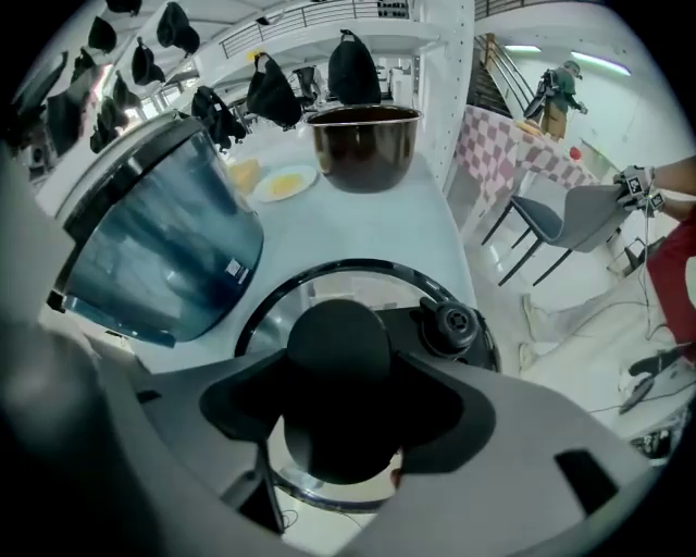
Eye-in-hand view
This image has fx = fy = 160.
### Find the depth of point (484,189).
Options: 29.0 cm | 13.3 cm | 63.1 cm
63.1 cm

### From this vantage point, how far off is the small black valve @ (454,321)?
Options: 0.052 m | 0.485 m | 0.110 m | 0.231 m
0.110 m

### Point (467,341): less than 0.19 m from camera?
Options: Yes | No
Yes

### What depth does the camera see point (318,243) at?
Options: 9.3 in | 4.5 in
9.3 in

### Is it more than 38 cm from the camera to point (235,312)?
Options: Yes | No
No

